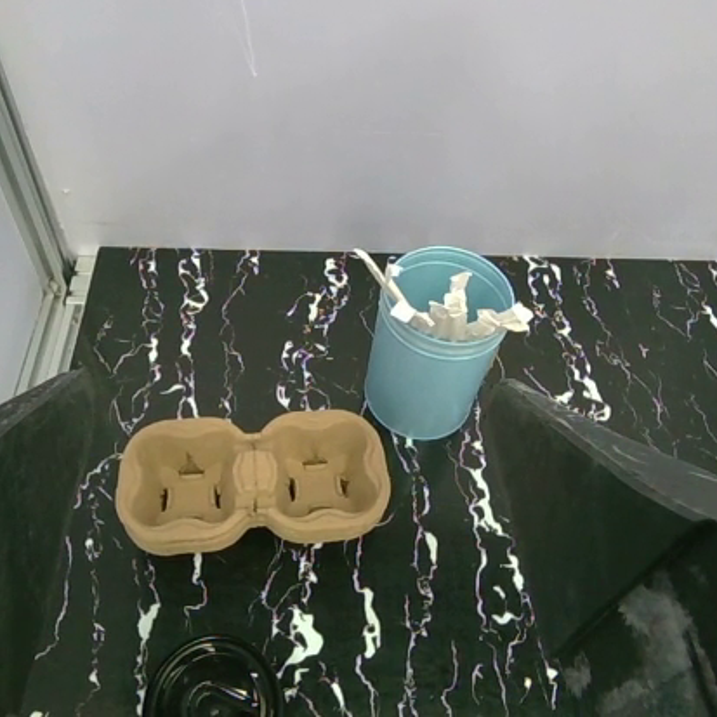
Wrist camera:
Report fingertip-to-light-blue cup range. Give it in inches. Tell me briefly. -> Distance from the fingertips to the light-blue cup: 17.0 inches.
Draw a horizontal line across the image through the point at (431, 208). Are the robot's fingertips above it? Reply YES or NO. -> NO.
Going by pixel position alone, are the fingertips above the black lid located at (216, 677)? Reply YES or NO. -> YES.
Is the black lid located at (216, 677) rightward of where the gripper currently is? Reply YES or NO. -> NO.
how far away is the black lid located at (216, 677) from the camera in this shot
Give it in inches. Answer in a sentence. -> The black lid located at (216, 677) appears at a camera distance of 17.1 inches.
